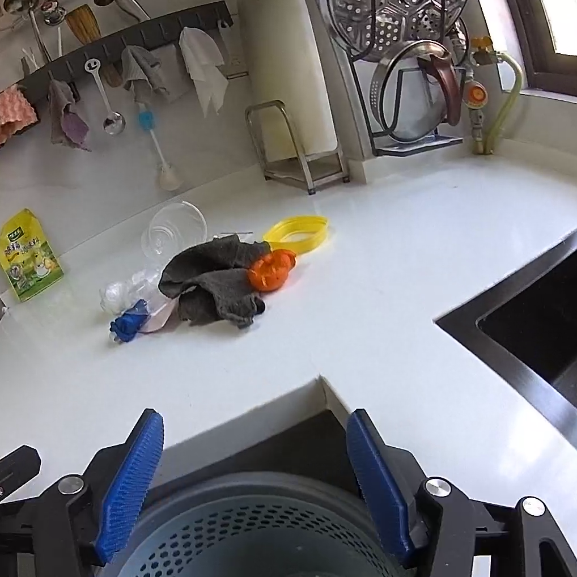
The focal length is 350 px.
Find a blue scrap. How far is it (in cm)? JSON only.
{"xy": [128, 327], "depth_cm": 33.9}
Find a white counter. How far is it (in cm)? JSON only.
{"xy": [395, 301], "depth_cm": 26.9}
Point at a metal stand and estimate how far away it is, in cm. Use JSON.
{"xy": [293, 143], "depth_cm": 51.3}
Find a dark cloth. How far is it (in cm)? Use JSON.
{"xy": [211, 284], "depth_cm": 30.9}
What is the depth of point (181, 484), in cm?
26.4
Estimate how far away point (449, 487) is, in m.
0.07
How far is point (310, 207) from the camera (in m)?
0.49
